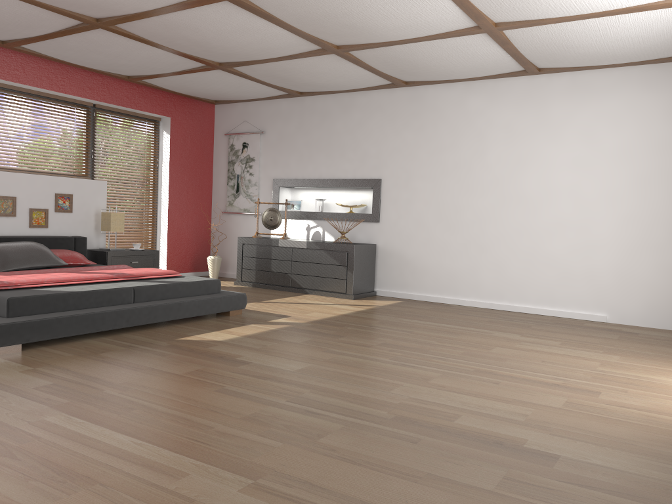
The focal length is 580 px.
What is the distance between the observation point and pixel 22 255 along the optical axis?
5.09m

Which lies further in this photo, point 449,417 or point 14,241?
point 14,241

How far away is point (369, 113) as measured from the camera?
6.89 m

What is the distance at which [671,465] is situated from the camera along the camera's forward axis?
2.18 m

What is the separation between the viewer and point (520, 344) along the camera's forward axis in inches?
170

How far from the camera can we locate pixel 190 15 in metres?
4.39

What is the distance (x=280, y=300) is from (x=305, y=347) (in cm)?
224

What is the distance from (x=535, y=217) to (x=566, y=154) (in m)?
0.68

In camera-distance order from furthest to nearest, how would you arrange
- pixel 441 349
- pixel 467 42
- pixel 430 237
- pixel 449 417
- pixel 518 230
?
1. pixel 430 237
2. pixel 518 230
3. pixel 467 42
4. pixel 441 349
5. pixel 449 417

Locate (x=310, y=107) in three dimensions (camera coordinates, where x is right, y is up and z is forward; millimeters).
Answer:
(-318, 1815, 7331)

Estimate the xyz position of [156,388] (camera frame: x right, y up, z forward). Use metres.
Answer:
(-0.88, -0.67, 2.86)

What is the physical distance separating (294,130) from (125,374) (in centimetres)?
495

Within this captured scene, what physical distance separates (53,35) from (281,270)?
334 cm

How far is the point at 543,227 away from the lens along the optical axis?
5.86m

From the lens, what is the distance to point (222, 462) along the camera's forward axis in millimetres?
2034

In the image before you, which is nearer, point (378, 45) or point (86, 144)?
point (378, 45)

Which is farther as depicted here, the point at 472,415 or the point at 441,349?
the point at 441,349

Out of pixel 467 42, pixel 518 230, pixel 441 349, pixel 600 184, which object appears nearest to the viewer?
pixel 441 349

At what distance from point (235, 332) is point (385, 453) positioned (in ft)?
7.70

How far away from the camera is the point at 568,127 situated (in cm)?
571

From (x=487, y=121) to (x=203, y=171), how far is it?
3.96 meters

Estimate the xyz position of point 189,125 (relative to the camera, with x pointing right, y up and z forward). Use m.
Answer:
(-1.97, 1.70, 7.81)

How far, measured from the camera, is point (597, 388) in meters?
3.21
